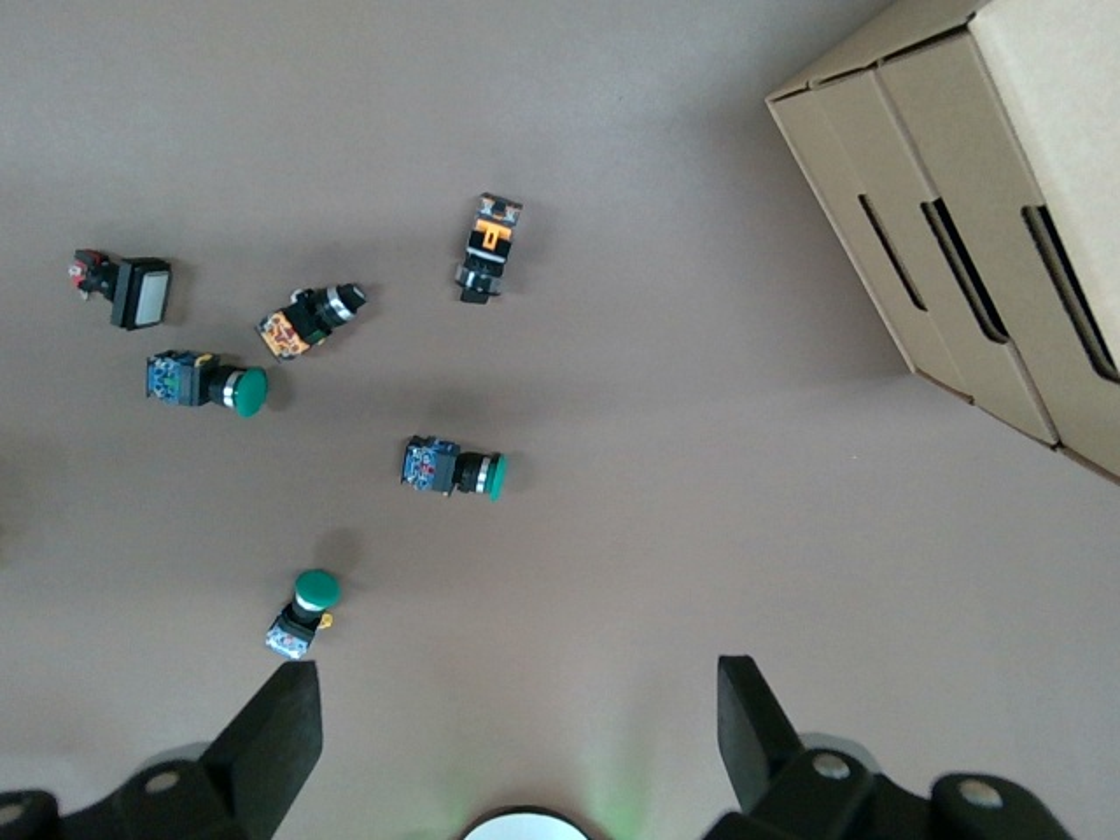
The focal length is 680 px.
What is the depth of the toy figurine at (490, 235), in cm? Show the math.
True size ≈ 7.5 cm
Edge pixels: (473, 302), (500, 199)
Size in the image = √((500 − 473)² + (302 − 199)²) = 106 px
Distance from the camera = focal length × true size ÷ size in the image = 680 × 7.5 ÷ 106 = 48.1 cm
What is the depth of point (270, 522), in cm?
57.4
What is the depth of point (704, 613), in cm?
61.0
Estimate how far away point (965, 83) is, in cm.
25.6
